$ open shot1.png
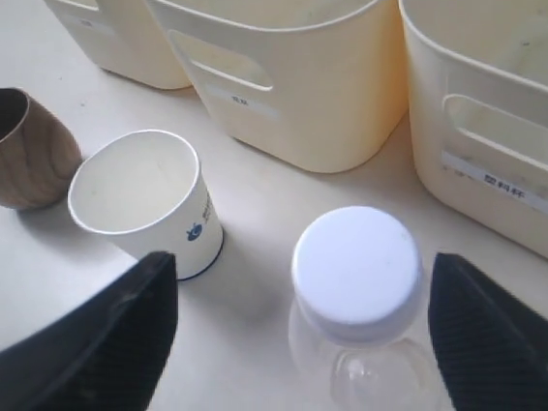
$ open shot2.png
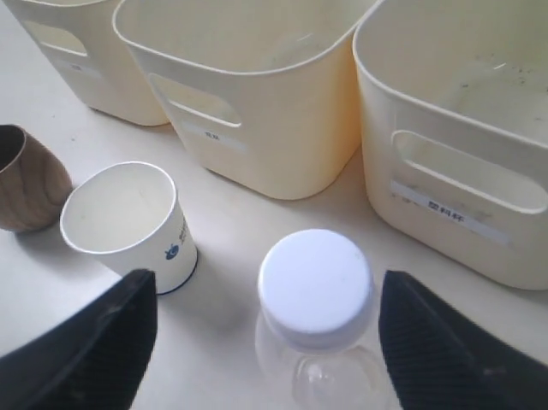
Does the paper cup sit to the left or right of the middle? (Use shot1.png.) left
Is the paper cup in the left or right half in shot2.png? left
